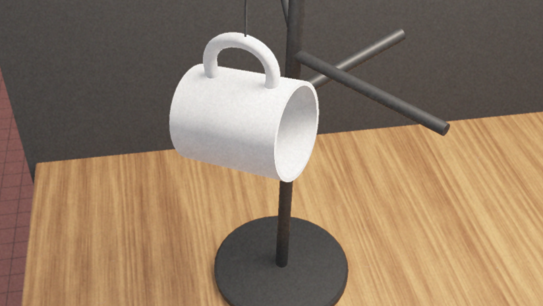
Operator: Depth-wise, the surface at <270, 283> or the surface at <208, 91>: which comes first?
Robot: The surface at <208, 91>
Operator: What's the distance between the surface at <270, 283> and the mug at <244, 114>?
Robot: 11.8 inches
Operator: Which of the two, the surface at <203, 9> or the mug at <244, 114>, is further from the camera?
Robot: The surface at <203, 9>
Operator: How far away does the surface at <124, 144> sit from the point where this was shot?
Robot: 34.3 inches
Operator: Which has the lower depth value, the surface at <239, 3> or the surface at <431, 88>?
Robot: The surface at <239, 3>
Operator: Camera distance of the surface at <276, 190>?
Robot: 33.1 inches
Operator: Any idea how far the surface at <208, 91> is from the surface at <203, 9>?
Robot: 12.2 inches
